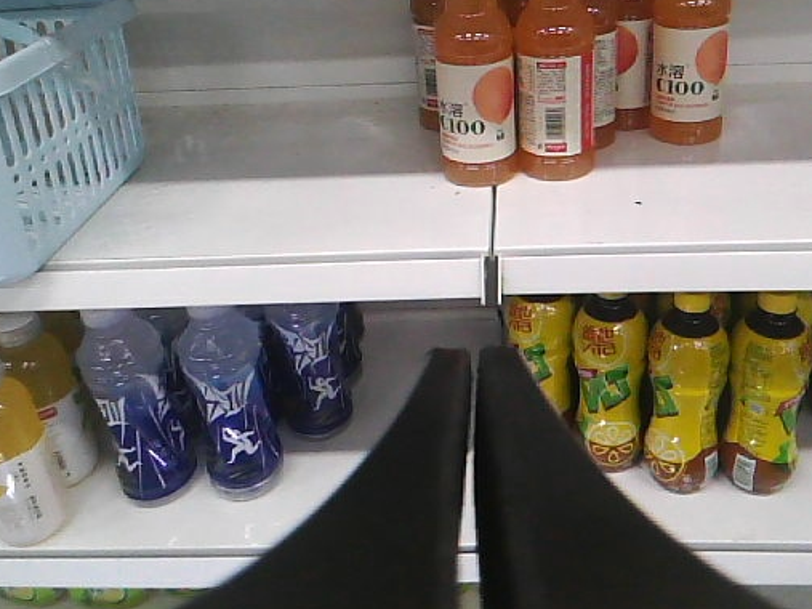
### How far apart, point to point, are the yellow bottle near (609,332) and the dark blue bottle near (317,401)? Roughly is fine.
~31 cm

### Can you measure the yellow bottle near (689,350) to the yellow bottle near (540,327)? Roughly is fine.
Roughly 14 cm.

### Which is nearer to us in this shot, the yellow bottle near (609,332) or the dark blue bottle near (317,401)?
the yellow bottle

